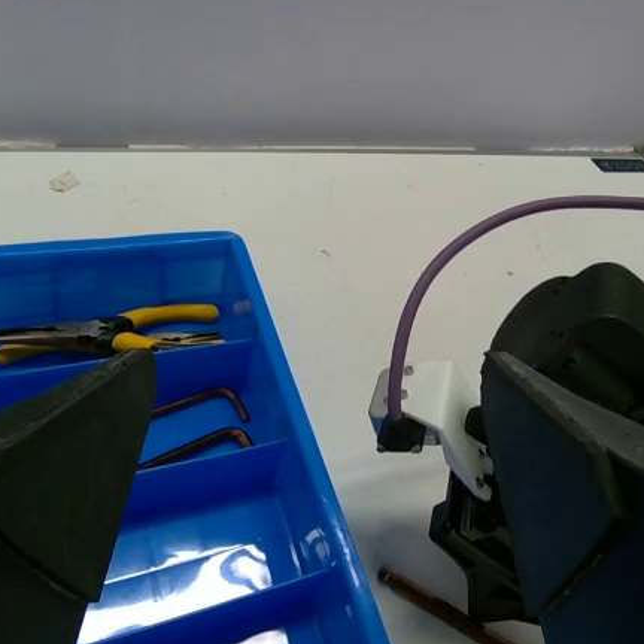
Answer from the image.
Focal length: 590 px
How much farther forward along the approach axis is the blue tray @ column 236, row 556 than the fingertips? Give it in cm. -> 2.6 centimetres
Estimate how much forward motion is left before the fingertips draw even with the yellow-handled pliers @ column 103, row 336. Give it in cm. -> 16.7 centimetres
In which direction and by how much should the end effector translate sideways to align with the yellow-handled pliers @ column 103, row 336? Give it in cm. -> Left 16.7 centimetres
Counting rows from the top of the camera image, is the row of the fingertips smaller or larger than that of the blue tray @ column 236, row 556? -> Smaller
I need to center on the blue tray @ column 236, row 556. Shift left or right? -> Left
